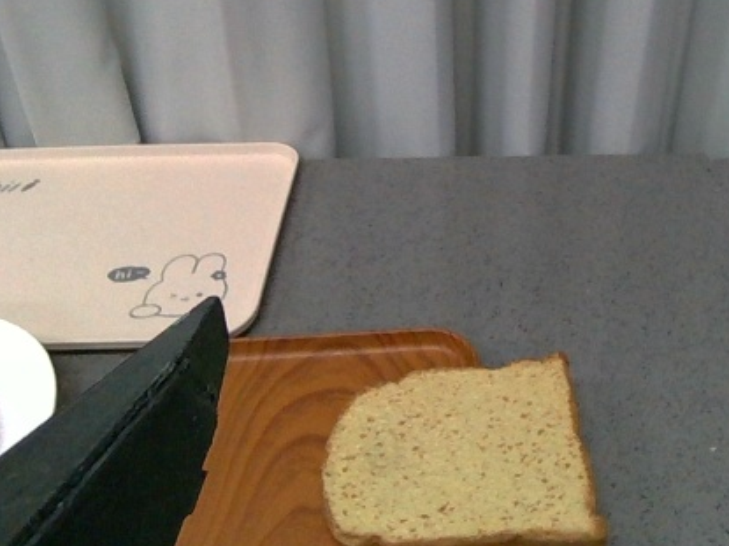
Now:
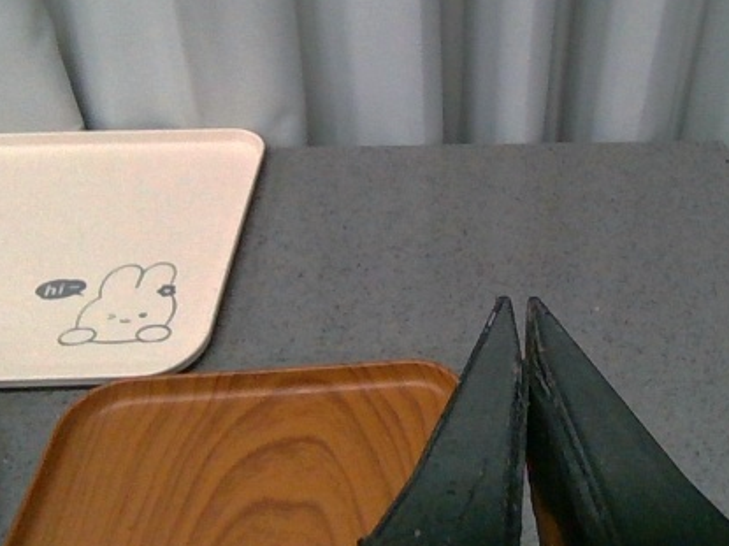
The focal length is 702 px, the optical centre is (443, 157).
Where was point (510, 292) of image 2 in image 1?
[513, 277]
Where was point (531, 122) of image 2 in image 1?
[534, 135]
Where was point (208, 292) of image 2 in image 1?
[254, 276]
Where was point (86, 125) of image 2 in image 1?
[143, 139]
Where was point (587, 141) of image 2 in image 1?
[584, 153]
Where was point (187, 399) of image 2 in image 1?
[240, 358]
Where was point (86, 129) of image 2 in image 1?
[143, 142]
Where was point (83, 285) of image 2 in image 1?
[147, 271]
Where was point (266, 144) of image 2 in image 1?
[300, 156]
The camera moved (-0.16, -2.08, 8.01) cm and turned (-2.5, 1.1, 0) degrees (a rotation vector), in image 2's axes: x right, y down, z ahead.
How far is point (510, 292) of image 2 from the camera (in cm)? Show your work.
Same point in image 1: (513, 277)
Lens distortion: small
Corrected for the turn = (513, 277) rotated by (2.5, -1.1, 0) degrees = (499, 246)
Disparity in y = 246 - 292 = -46 px
Pixels from centre = 246 - 157 = 89 px
Depth = (focal length × move down - pixels from centre × move ahead) / disparity = (702 × (-2.08) - 89 × 8.01) / (-46) = (-1460.16 - 712.89) / (-46) = -2173.05 / (-46) = 47.2 cm
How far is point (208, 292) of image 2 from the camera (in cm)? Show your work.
Same point in image 1: (254, 276)
Lens distortion: small
Corrected for the turn = (254, 276) rotated by (2.5, -1.1, 0) degrees = (241, 245)
Disparity in y = 245 - 292 = -47 px
Pixels from centre = 245 - 157 = 88 px
Depth = (focal length × move down - pixels from centre × move ahead) / disparity = (702 × (-2.08) - 88 × 8.01) / (-47) = (-1460.16 - 704.88) / (-47) = -2165.04 / (-47) = 46.1 cm
